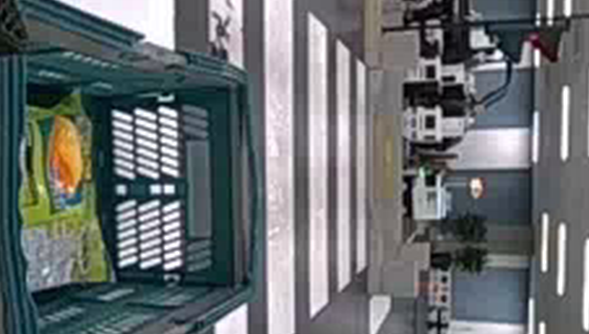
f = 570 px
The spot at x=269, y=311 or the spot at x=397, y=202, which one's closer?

The spot at x=269, y=311 is the nearer one.

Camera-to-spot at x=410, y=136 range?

Approximately 9.28 metres.

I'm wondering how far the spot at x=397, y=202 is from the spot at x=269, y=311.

Straight line: 4.57 metres.

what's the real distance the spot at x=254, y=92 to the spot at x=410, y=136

Estimated: 6.51 metres.

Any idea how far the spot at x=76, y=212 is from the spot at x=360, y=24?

Approximately 6.06 metres.

